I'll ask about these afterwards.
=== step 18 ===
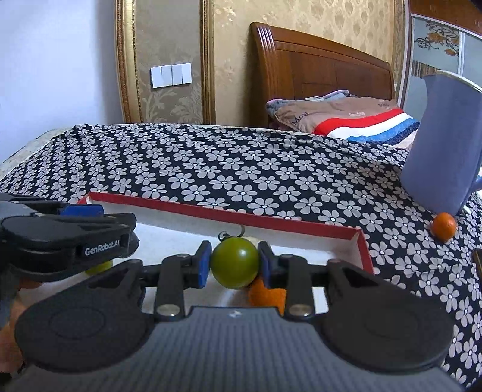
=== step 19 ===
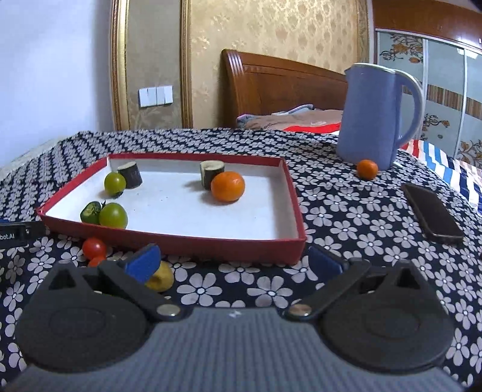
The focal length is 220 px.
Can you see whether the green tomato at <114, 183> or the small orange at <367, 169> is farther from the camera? the small orange
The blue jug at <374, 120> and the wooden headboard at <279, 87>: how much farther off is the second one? around 98.9 centimeters
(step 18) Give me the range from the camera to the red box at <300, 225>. around 20.6 centimeters
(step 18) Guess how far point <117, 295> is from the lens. around 5.8 centimeters
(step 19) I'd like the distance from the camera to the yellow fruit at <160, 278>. around 16.6 centimeters
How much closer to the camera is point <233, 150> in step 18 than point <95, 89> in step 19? 45.6 centimeters
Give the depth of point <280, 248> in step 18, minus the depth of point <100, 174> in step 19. -13.0 centimeters
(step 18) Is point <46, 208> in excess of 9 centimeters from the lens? yep
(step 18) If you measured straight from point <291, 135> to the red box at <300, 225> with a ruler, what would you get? around 30.2 centimeters
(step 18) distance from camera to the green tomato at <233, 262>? around 12.1 centimeters
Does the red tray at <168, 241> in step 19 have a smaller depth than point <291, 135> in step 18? yep
